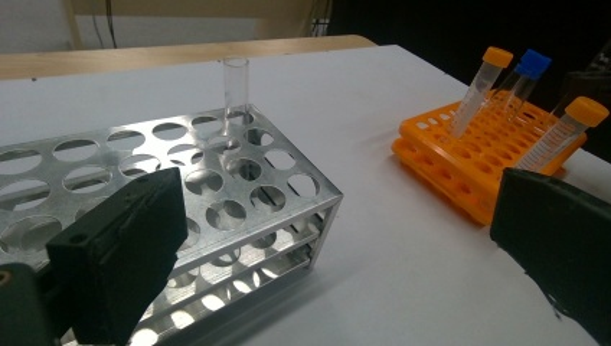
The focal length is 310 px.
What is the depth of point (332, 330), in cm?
19.2
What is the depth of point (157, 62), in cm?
42.6
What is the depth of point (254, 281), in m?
0.187
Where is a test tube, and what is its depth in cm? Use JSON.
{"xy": [497, 58], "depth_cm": 26.0}
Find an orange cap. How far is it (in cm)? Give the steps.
Location: (588, 111)
Edge pixels: (580, 122), (593, 101)
Size in pixels = √((593 - 580)² + (122 - 101)²) = 25 px
Actual size ≈ 1.6 cm
Distance = focal length × actual size / size in pixels = 310 × 1.6 / 25 = 19.8 cm
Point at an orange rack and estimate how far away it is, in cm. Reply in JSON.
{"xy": [461, 163], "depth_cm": 27.3}
